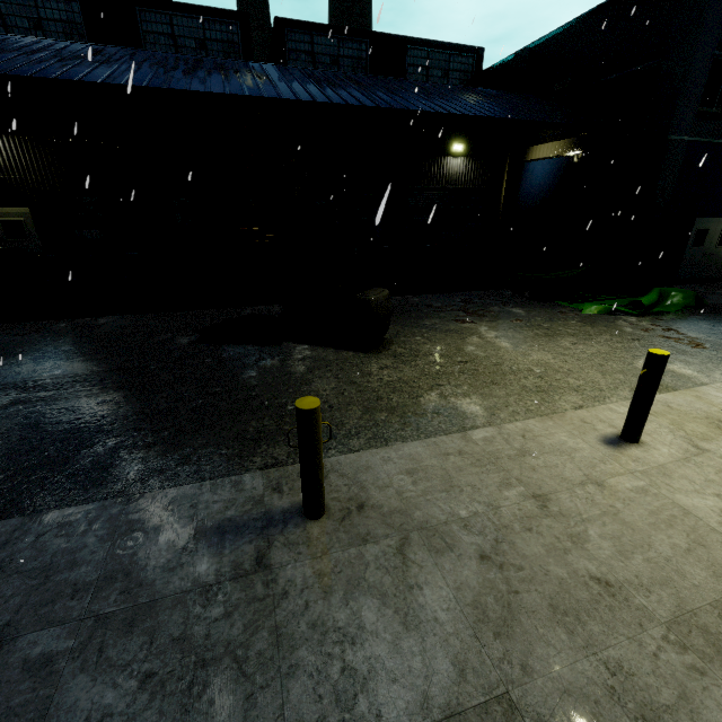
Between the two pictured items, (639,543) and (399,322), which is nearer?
(639,543)

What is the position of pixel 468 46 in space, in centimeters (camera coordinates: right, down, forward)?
(563, -1641, 1886)

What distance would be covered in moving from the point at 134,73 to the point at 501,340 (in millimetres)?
12029

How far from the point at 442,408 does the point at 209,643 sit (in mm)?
4051

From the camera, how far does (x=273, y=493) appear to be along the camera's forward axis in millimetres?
3693

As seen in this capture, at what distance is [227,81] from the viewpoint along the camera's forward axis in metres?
10.6

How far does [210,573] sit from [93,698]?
89cm

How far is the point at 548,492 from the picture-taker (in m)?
3.72

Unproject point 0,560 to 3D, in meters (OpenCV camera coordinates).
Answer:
(-2.98, 1.65, 2.98)

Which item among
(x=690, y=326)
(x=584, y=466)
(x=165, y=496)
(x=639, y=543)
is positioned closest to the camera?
(x=639, y=543)

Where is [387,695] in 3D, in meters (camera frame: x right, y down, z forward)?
(0.16, 2.00, 2.16)

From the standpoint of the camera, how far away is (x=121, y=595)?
8.91 feet

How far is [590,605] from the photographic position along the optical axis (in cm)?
266

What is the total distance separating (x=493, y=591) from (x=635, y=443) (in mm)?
3064

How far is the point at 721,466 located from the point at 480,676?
3912mm

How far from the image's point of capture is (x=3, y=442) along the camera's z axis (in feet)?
15.5

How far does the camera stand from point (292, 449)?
4609mm

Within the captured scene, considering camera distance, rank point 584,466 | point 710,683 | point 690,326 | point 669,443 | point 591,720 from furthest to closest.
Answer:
point 690,326 → point 669,443 → point 584,466 → point 710,683 → point 591,720

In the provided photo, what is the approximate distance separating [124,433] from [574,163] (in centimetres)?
1942

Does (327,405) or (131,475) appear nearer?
(131,475)

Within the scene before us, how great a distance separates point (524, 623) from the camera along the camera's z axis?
254 centimetres

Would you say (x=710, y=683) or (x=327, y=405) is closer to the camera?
(x=710, y=683)

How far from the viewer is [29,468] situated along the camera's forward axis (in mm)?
4254
